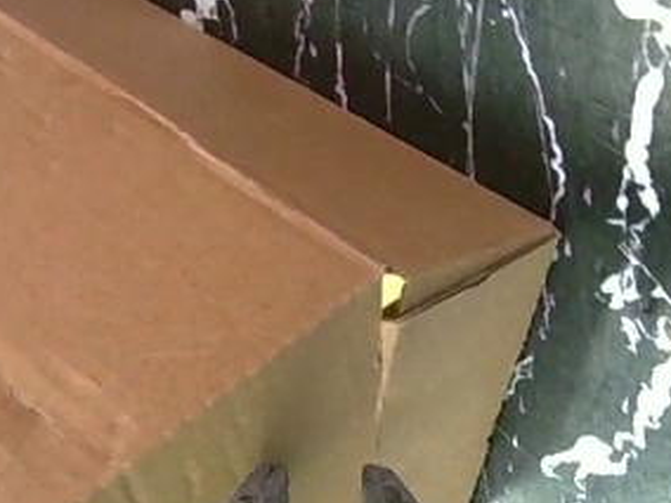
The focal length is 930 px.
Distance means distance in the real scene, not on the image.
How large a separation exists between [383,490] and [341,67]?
120 mm

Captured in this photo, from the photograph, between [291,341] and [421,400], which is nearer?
[291,341]

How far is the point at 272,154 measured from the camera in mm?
187

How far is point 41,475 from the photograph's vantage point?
5.02 inches

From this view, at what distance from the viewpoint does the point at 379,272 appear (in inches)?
6.14

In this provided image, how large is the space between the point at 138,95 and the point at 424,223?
0.07m

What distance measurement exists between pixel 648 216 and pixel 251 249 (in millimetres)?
74

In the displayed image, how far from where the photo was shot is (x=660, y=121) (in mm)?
167

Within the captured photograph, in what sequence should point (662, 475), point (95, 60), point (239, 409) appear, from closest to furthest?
point (239, 409) < point (662, 475) < point (95, 60)

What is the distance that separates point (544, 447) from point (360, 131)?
83mm

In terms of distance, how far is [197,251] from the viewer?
0.527ft

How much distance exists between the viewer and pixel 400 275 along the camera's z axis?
0.16 meters

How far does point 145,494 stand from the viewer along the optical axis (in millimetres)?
134

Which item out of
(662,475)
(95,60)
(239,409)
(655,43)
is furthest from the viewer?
(95,60)

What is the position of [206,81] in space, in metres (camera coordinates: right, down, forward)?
(-0.029, -0.038, 0.216)

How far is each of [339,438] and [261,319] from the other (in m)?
0.03

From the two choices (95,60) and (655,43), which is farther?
(95,60)

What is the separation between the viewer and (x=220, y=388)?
138mm

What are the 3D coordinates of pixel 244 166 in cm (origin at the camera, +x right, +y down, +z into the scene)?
(-1.7, -1.6, 17.9)

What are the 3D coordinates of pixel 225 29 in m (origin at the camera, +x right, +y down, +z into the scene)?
(-0.028, -0.056, 0.243)

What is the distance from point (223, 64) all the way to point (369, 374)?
0.10 m

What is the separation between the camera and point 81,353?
14.4 centimetres

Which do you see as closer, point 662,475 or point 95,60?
point 662,475
